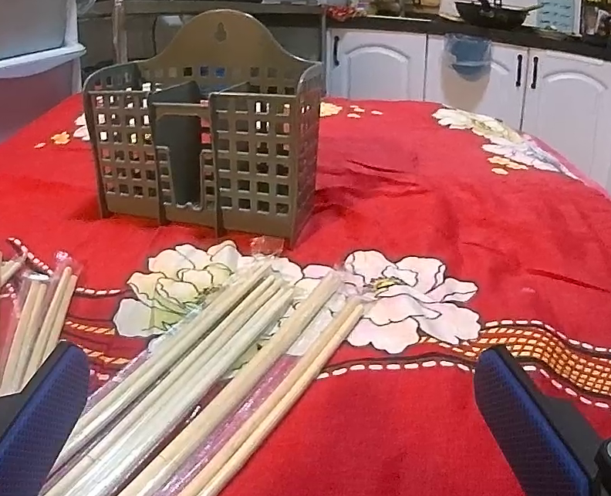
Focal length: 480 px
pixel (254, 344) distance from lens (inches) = 9.5
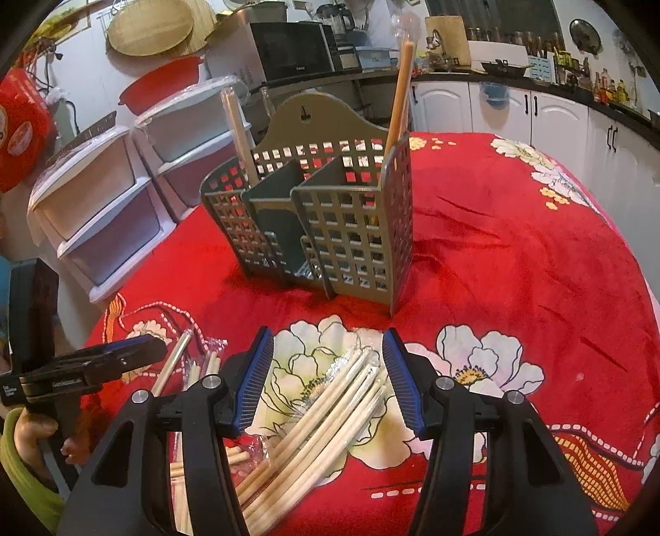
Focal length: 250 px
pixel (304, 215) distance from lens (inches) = 6.7
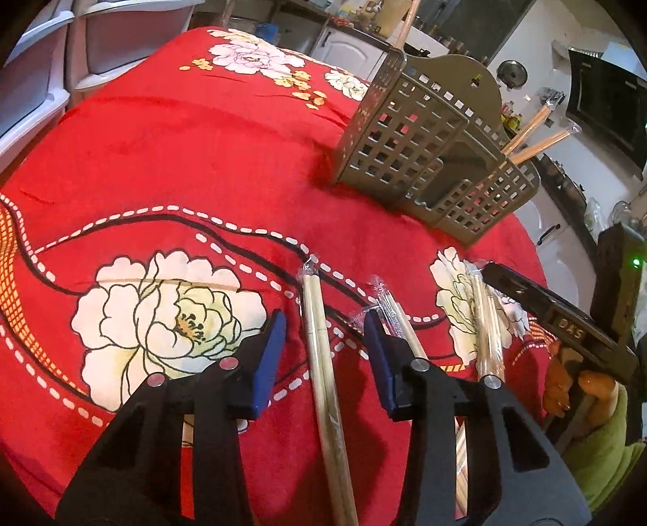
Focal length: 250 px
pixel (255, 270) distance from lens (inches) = 4.9
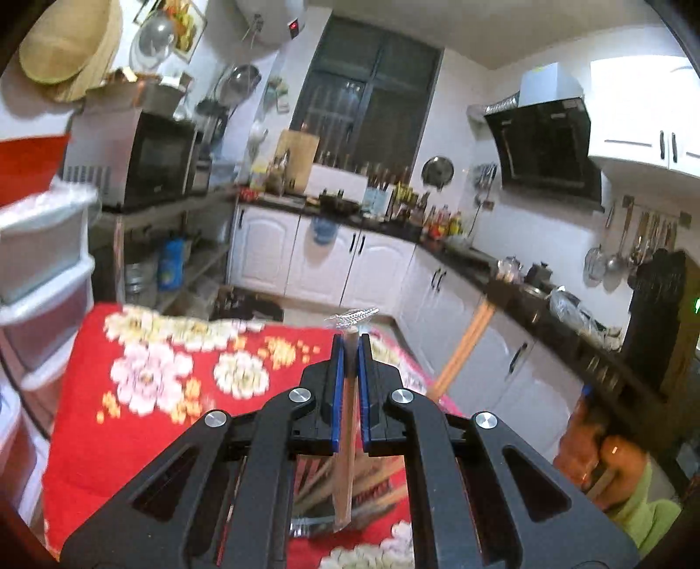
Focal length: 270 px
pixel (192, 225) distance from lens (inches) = 62.8
